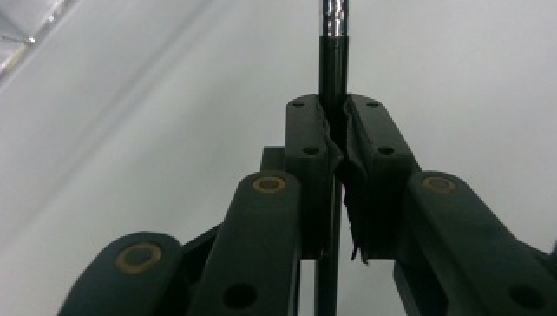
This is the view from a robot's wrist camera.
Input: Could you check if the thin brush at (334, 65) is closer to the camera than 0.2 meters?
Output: yes
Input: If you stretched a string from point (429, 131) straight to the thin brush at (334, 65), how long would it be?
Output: I'd say 0.083 meters.
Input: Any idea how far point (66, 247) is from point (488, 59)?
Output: About 0.205 meters apart.
